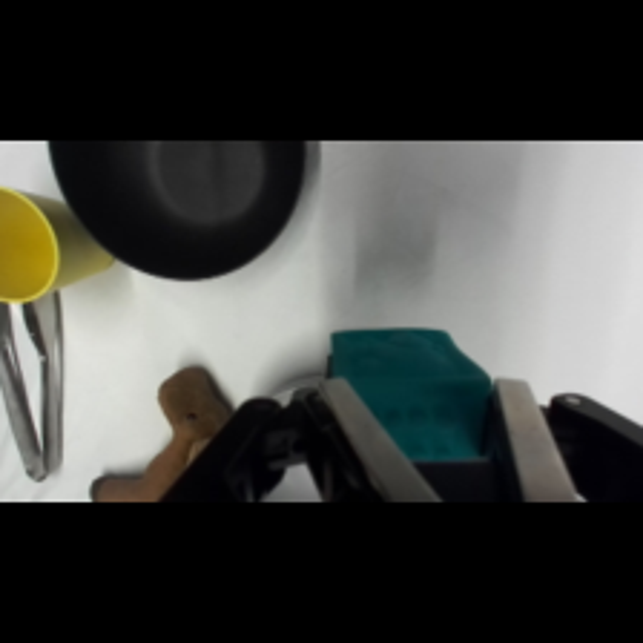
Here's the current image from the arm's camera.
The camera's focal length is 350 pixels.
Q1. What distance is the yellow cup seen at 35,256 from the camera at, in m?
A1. 0.293m.

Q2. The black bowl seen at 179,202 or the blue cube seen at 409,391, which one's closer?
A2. The blue cube.

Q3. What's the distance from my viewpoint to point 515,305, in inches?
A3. 11.6in.

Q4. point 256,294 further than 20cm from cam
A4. Yes.

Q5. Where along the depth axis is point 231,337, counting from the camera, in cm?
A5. 32.2cm.

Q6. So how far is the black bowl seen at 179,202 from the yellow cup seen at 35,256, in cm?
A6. 12.9cm.

